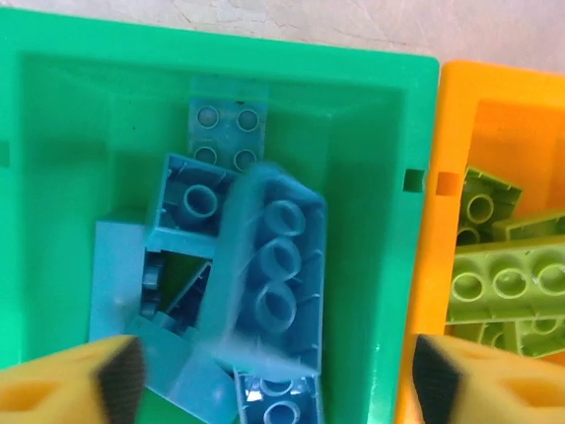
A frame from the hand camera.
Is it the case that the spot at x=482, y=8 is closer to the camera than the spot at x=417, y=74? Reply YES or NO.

NO.

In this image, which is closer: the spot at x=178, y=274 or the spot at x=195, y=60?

The spot at x=195, y=60.

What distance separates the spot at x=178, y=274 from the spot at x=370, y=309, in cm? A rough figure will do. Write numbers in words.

Nine centimetres.

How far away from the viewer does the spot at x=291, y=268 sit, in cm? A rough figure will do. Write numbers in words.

Thirteen centimetres.

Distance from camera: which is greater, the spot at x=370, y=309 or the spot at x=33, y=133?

The spot at x=370, y=309.

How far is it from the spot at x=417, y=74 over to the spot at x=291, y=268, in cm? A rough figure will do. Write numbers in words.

Seven centimetres.

